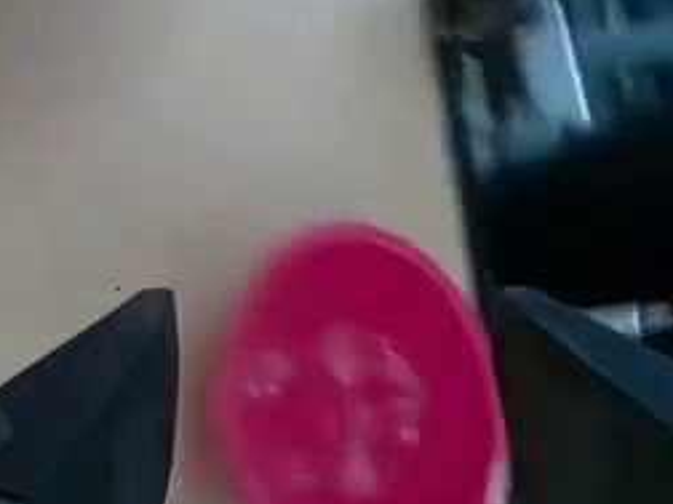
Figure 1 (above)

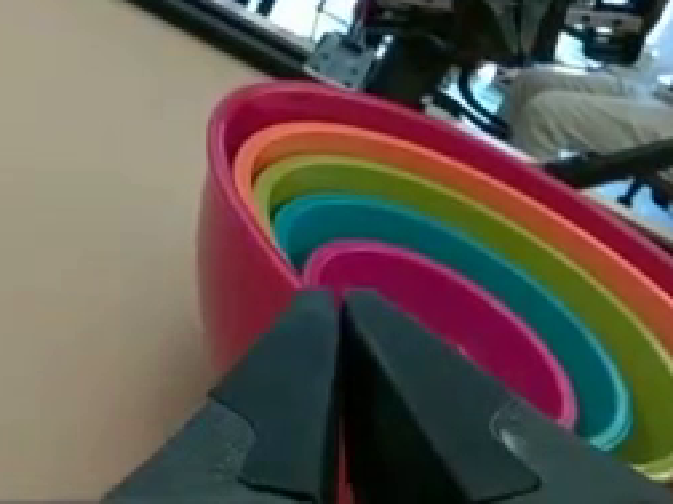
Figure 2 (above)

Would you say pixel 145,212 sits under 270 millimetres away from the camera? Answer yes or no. no
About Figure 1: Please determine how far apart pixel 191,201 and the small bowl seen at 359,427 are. approx. 102 millimetres
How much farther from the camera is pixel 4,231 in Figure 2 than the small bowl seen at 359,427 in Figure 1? 75 millimetres
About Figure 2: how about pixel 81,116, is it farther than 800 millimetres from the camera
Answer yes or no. no
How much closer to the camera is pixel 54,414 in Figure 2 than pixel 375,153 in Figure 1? 84 millimetres
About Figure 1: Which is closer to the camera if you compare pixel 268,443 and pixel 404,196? pixel 268,443
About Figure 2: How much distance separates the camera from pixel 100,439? approx. 319 millimetres
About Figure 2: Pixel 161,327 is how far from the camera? approx. 392 millimetres
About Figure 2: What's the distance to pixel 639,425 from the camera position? approx. 359 millimetres
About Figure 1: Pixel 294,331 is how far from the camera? approx. 313 millimetres
